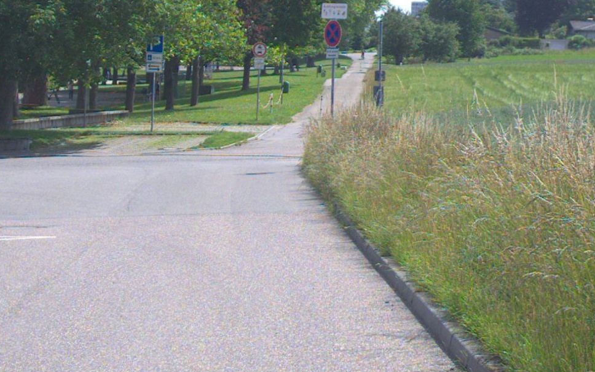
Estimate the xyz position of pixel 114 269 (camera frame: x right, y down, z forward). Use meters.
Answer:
(-1.70, 0.77, 19.57)

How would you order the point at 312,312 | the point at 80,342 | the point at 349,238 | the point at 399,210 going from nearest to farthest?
the point at 80,342, the point at 312,312, the point at 399,210, the point at 349,238

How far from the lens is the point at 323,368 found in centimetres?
1233

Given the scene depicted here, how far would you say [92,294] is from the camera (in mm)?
16846

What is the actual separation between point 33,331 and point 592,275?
540 cm

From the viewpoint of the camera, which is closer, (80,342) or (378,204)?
(80,342)

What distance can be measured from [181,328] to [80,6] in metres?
51.3

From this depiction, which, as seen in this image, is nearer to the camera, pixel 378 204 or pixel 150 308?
pixel 150 308

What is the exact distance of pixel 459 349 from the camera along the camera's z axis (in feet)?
43.5

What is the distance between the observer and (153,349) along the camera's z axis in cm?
1320

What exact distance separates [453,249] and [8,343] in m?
3.74

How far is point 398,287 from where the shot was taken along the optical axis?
17891 mm

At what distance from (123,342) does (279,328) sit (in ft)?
4.61

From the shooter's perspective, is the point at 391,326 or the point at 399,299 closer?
the point at 391,326

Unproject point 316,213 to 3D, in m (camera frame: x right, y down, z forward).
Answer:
(0.26, 0.37, 29.64)

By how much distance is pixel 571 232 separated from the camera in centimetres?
1056

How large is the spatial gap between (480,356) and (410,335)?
188 cm

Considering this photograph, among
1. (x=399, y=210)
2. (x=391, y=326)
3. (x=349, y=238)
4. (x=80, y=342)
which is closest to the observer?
(x=80, y=342)

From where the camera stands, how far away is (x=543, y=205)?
12205 mm

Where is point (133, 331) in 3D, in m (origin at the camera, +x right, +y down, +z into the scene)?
(-1.12, 0.98, 14.38)

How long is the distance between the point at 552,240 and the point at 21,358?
3.37 meters

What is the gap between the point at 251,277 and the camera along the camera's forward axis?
61.7 ft

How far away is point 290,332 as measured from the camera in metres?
14.4
